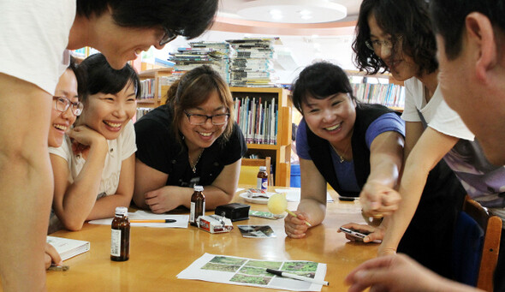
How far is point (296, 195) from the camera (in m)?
2.60
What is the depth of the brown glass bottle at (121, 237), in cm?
128.4
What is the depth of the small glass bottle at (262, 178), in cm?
257.2
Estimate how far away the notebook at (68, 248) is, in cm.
134.9
